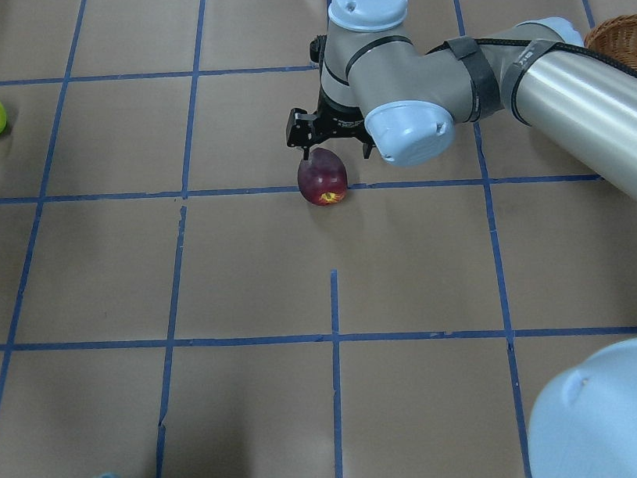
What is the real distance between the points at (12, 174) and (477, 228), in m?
0.775
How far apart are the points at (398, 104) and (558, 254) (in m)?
0.459
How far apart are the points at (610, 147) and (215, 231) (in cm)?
61.0
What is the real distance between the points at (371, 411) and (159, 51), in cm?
73.3
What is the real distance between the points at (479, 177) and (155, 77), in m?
0.597
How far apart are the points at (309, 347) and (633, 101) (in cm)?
53.7
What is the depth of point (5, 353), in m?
0.803
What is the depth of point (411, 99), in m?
0.502
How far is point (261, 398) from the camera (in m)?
0.757
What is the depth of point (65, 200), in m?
0.902
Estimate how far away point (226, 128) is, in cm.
94.2
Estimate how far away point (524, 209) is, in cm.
85.5
